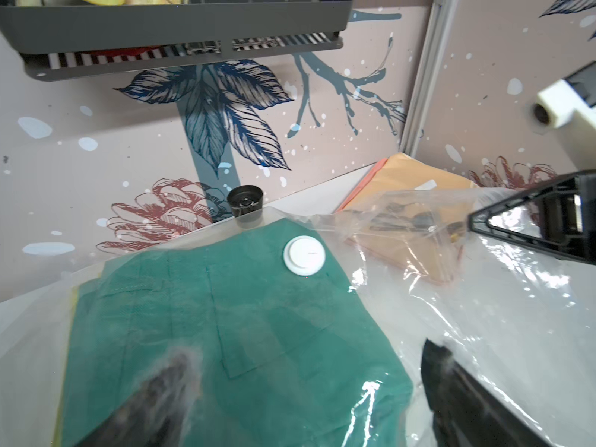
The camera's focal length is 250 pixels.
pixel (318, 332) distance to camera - 26.9 cm
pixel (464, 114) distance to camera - 66.0 cm
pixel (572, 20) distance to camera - 43.9 cm
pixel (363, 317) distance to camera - 29.1 cm
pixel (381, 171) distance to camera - 71.6 cm
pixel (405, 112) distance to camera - 80.1 cm
